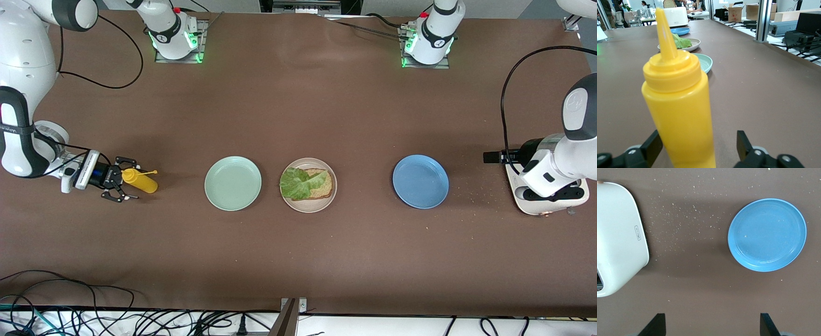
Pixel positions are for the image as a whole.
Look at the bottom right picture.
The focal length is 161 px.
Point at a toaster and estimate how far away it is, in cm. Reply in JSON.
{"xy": [614, 237], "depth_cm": 32.1}
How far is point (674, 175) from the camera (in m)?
0.377
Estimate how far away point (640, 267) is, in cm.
43.2
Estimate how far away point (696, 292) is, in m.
0.528
